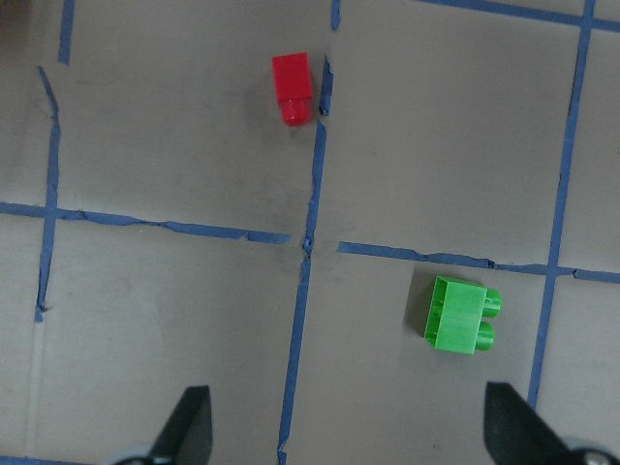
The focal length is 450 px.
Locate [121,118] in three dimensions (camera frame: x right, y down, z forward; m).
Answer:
(-0.174, -0.104, 0.412)

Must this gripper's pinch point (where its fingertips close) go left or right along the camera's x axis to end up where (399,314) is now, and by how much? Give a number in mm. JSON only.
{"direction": "right", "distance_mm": 73}

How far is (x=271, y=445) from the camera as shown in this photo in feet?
1.449

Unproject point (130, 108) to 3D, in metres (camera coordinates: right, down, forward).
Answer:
(-0.166, -0.113, 0.412)

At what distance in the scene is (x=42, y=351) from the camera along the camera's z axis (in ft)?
1.393

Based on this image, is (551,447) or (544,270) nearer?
(551,447)

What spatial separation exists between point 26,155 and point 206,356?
0.249 metres

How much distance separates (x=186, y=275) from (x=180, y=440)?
0.323 metres

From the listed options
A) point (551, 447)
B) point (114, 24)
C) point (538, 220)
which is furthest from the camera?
point (538, 220)

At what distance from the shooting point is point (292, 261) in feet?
1.407

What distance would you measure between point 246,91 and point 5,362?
0.342m

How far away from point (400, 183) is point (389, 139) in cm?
4.3

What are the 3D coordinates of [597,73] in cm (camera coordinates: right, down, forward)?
(27.3, -15.3, 42.9)

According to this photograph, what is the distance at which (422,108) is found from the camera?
1.390 feet

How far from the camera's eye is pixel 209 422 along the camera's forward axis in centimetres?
14.6

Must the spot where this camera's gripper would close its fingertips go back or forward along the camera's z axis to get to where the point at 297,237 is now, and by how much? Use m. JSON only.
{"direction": "forward", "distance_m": 0.267}

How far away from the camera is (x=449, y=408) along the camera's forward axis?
1.465 ft

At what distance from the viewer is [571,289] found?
444mm

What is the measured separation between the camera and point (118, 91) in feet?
1.345

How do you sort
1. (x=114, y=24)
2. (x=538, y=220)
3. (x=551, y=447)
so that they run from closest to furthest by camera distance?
(x=551, y=447) < (x=114, y=24) < (x=538, y=220)

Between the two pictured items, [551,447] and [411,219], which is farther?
[411,219]

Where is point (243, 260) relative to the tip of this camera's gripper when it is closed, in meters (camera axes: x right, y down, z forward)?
(-0.076, -0.031, 0.267)

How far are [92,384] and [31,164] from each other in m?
0.213

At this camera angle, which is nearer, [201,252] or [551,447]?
[551,447]

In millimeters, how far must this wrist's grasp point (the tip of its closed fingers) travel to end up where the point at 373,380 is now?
298

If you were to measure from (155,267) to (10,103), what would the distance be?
0.198 m

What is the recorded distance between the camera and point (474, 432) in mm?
449
